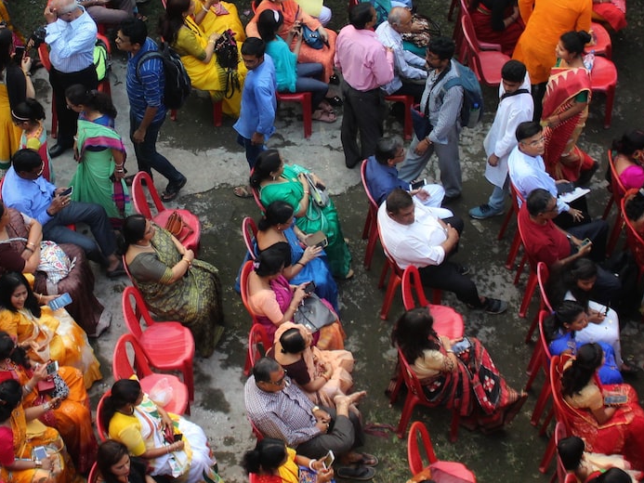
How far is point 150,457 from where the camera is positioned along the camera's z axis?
638 centimetres

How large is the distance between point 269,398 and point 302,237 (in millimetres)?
1497

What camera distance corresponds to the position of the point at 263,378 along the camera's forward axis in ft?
21.1

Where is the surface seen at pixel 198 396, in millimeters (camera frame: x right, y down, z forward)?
(-811, 1015, 7484)

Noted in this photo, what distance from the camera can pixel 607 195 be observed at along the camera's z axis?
29.9 feet

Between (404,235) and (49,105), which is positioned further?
(49,105)

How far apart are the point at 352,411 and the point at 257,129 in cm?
254

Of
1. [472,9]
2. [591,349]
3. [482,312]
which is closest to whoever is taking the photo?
[591,349]

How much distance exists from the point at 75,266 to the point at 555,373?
3.15m

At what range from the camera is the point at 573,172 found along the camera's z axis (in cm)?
878

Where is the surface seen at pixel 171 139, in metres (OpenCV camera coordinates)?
(-1.22, -0.83, 9.29)

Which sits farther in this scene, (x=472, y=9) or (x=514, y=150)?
(x=472, y=9)

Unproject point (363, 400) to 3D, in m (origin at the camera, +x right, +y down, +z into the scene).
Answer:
(0.27, 1.04, 7.53)

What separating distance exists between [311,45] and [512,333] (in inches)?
117

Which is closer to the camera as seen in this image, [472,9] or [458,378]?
[458,378]

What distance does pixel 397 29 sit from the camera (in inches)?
354

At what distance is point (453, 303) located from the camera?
26.9ft

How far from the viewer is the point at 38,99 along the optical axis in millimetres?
9112

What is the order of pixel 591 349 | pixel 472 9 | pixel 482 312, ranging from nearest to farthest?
pixel 591 349
pixel 482 312
pixel 472 9

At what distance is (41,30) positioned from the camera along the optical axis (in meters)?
8.95

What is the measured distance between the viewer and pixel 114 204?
318 inches

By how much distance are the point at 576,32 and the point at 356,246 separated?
219 cm

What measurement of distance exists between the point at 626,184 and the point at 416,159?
1.46 m
